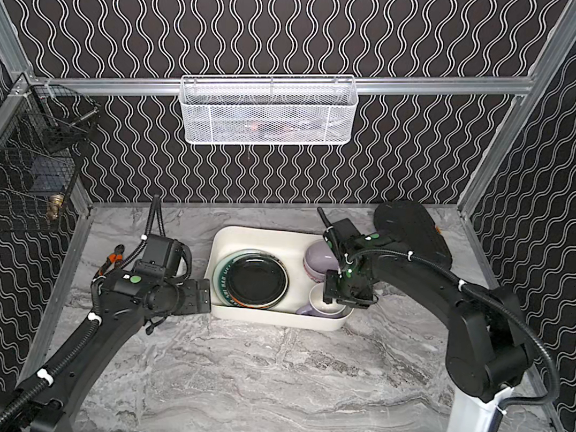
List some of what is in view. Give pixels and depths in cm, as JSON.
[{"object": "black zipper case", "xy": [418, 221], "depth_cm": 111.0}, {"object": "white wire mesh basket", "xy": [317, 114], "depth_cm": 96.3}]
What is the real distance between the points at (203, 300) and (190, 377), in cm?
23.0
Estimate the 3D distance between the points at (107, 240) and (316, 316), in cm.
63.9
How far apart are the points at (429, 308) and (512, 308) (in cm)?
10.2
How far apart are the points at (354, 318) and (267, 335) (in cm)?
22.0
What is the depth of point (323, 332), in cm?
96.1
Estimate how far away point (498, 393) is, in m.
0.55
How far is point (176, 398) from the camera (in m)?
0.87
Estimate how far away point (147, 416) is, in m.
0.84
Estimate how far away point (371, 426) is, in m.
0.83
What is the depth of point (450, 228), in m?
1.17
